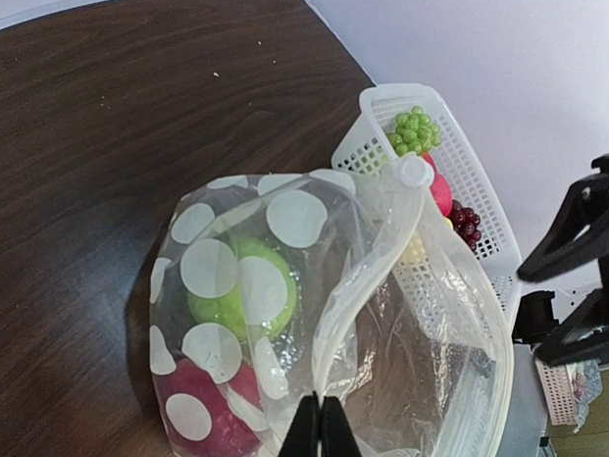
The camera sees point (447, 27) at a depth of 483 millimetres.
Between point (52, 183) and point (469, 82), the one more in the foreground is point (52, 183).
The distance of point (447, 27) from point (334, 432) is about 636 millimetres.
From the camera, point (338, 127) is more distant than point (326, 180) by 286 millimetres.
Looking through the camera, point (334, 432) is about 69 millimetres away.
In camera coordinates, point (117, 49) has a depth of 273 millimetres.
